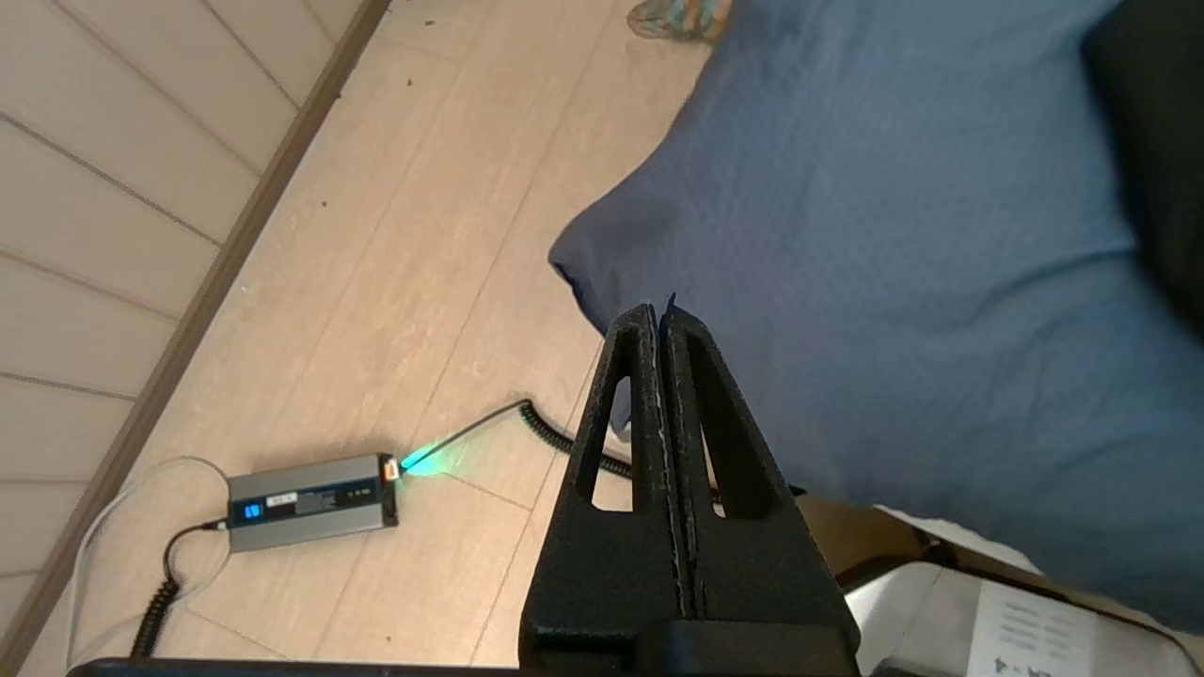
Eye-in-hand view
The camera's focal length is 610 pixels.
What's the minimum gripper opening that fits around the grey power box near column 327, row 499?
Around 12.6 cm across.
how long is the grey power box near column 327, row 499 actually, not in the image
I'd guess 29.0 cm.
Along the viewing direction, how far away is the grey power box near column 327, row 499?
Close to 103.1 cm.
